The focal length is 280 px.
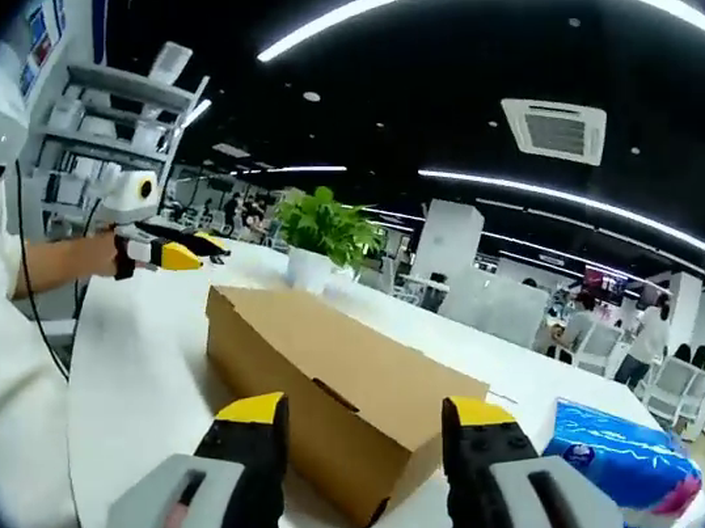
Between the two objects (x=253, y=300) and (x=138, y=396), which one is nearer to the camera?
(x=138, y=396)

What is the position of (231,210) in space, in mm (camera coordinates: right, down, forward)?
(-2486, -1119, 5212)

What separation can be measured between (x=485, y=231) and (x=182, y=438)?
19.886 ft

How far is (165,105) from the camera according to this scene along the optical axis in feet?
6.015

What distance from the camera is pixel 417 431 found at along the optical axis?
13.4 cm

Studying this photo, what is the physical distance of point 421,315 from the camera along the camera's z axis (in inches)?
40.31

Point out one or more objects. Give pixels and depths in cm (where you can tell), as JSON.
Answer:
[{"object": "soft blue plastic pack", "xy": [623, 459]}, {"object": "white pot", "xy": [307, 270], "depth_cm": 87.1}]

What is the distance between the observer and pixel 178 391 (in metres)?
0.217

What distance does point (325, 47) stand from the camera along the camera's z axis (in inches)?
82.21

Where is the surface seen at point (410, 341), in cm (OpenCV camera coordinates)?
(14.2, 18.8, 64.5)

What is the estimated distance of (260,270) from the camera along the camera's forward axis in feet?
3.299

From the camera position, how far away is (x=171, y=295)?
0.458m

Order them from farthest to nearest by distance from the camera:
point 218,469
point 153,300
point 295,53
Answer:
point 295,53 → point 153,300 → point 218,469

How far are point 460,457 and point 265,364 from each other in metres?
0.186

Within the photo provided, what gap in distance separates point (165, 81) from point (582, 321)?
425.9 cm

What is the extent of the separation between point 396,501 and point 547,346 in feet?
9.815

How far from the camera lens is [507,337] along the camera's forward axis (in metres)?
0.977

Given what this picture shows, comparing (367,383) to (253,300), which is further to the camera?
(253,300)
